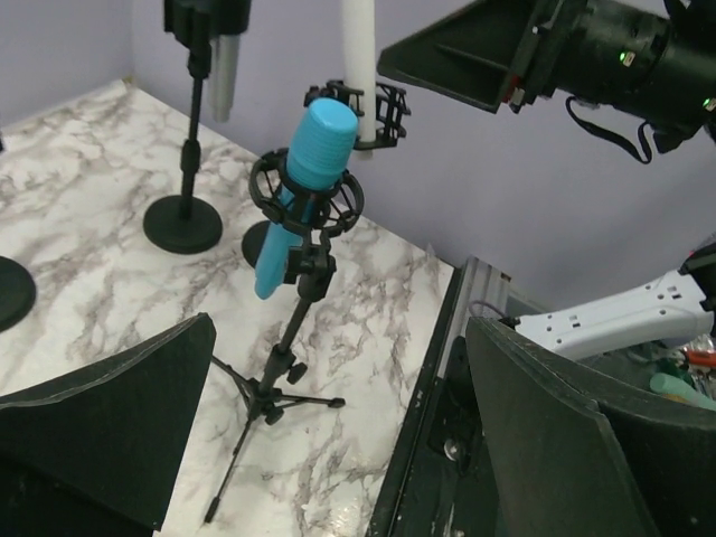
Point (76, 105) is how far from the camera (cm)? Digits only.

72.9

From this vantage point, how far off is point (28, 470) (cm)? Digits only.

6.5

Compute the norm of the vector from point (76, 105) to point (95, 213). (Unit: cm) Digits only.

25.6

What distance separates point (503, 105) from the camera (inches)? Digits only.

26.0

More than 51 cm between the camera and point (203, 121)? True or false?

true

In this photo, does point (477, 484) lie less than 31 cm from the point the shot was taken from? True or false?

false

